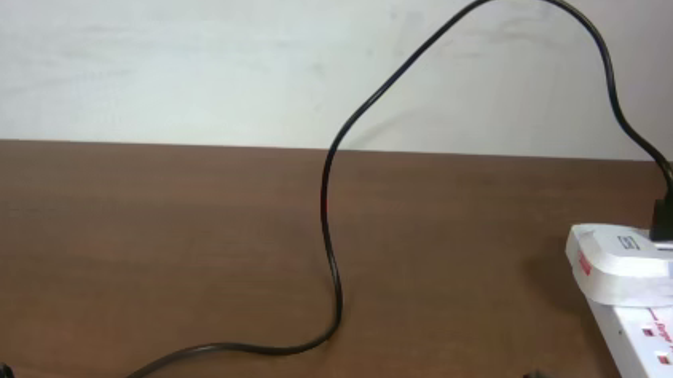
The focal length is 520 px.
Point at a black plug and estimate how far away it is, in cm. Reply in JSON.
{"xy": [669, 208], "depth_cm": 31.0}
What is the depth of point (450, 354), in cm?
32.8
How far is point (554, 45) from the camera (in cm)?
52.5
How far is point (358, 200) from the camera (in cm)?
51.4
